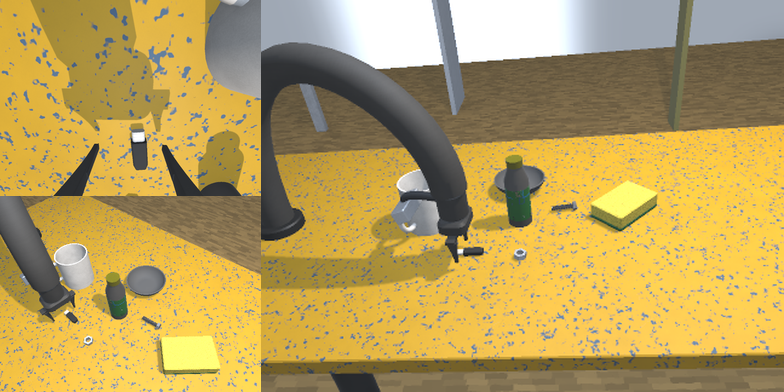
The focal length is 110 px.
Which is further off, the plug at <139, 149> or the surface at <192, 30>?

Looking at the plug at <139, 149> and the surface at <192, 30>, the one further back is the plug at <139, 149>.

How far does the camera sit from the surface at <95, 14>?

The camera sees the surface at <95, 14> at a depth of 7.9 cm.

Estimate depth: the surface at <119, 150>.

The depth of the surface at <119, 150> is 11.8 cm.

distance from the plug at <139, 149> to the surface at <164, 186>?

The Euclidean distance from the plug at <139, 149> to the surface at <164, 186> measures 7.6 cm.

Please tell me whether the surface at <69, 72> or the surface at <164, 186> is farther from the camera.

Of the surface at <69, 72> and the surface at <164, 186>, the more distant from the viewpoint is the surface at <164, 186>.

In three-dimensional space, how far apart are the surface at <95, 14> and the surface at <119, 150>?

The surface at <95, 14> and the surface at <119, 150> sit about 12.5 cm from each other.

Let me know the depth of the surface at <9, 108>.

The surface at <9, 108> lies at roughly 10.3 cm from the camera.

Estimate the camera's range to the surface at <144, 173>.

As far as I can tell, the surface at <144, 173> is 12.8 cm from the camera.

